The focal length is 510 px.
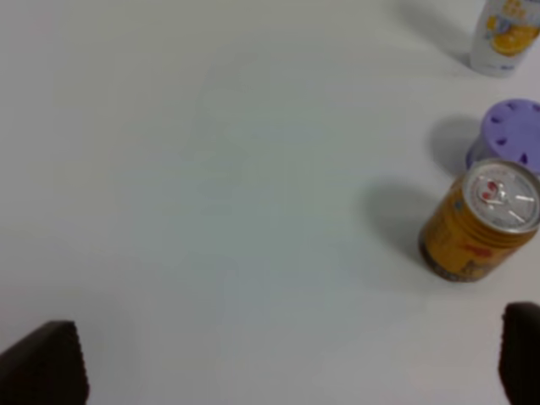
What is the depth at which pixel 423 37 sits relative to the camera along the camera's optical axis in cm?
58.0

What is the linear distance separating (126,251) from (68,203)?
6.6 centimetres

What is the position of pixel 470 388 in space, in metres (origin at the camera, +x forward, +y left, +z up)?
(0.381, -0.147, -0.135)

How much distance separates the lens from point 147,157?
45.4 cm

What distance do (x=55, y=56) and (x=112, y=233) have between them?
206 mm

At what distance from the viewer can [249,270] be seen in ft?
1.342

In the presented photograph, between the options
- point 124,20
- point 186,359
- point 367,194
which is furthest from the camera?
point 124,20

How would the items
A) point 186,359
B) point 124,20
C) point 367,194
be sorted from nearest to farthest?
point 186,359
point 367,194
point 124,20

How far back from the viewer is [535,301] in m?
0.424

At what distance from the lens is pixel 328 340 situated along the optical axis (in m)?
0.387

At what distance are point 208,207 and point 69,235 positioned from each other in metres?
0.111

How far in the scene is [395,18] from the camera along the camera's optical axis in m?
0.593

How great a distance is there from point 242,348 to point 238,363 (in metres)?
0.011

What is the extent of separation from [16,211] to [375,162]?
310 millimetres

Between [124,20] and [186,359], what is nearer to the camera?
[186,359]

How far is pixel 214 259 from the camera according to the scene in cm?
41.1

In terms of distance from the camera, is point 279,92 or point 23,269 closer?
point 23,269

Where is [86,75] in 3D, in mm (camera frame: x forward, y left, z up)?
(495, 175, 121)

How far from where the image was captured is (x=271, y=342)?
382mm

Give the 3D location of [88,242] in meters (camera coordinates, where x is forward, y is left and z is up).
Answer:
(0.407, 0.142, -0.031)

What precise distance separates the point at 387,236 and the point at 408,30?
0.271 metres

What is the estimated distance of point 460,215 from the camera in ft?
1.201

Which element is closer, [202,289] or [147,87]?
[202,289]
